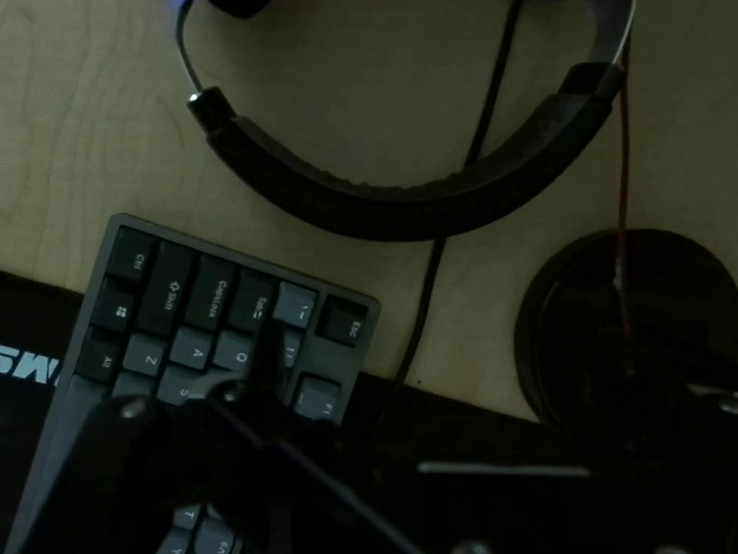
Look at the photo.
pixel (475, 415) further from lens than pixel (602, 41)
Answer in JSON.

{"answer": true}

Which is closer: pixel (253, 428), the keyboard near (214, 286)? Answer in JSON.

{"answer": "pixel (253, 428)"}

Of the Esc key near (341, 318) and pixel (580, 125), which one is farther from the camera? Answer in JSON.

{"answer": "Esc key near (341, 318)"}

Which is the more faraway one, pixel (584, 241) or pixel (54, 37)? Answer in JSON.

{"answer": "pixel (584, 241)"}

